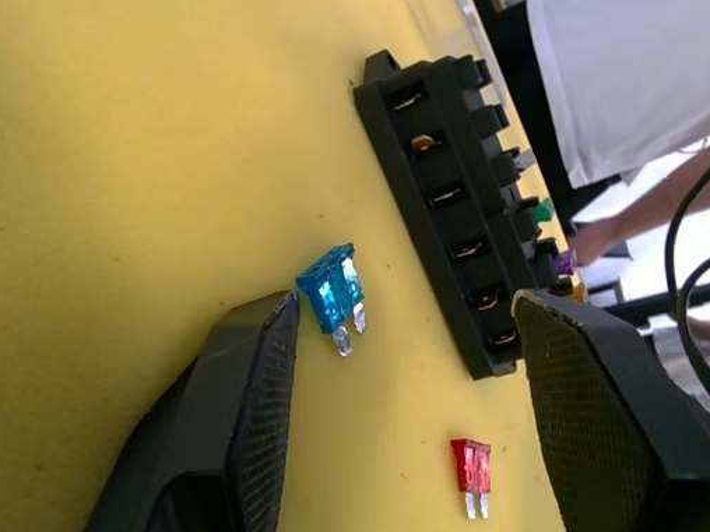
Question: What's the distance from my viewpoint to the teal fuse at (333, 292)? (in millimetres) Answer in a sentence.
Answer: The range from the camera to the teal fuse at (333, 292) is 108 mm.

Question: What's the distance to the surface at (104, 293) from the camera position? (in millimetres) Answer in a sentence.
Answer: The distance between the camera and the surface at (104, 293) comes out to 72 mm.

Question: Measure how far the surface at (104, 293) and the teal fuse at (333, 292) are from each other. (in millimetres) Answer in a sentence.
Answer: In the real scene, the surface at (104, 293) and the teal fuse at (333, 292) are separated by 46 mm, point to point.

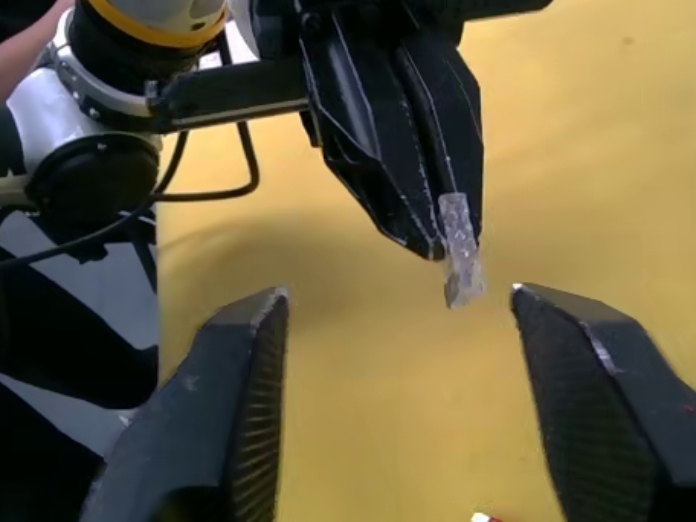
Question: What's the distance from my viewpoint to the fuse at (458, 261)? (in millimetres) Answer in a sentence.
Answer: The range from the camera to the fuse at (458, 261) is 114 mm.

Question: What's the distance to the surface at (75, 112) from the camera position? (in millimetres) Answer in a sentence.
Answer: The distance between the camera and the surface at (75, 112) comes out to 294 mm.

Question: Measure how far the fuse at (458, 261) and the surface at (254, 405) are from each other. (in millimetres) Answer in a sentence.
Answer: In the real scene, the fuse at (458, 261) and the surface at (254, 405) are separated by 57 mm, point to point.

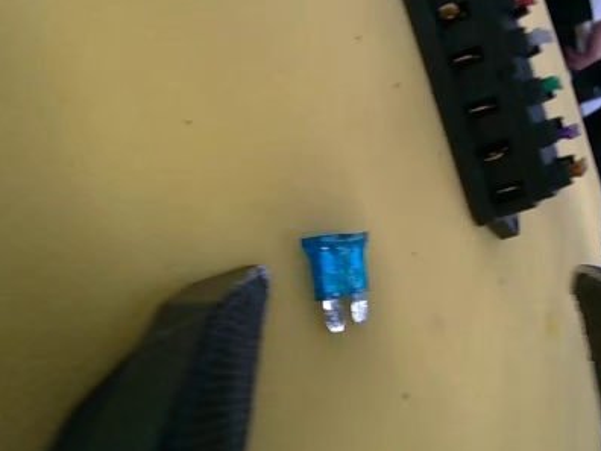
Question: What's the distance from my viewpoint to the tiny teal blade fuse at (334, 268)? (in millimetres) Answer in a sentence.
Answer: The range from the camera to the tiny teal blade fuse at (334, 268) is 117 mm.

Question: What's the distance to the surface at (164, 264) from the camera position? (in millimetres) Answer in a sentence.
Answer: The distance between the camera and the surface at (164, 264) comes out to 91 mm.

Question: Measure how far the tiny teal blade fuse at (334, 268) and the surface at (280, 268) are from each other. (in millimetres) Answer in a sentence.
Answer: In the real scene, the tiny teal blade fuse at (334, 268) and the surface at (280, 268) are separated by 11 mm, point to point.

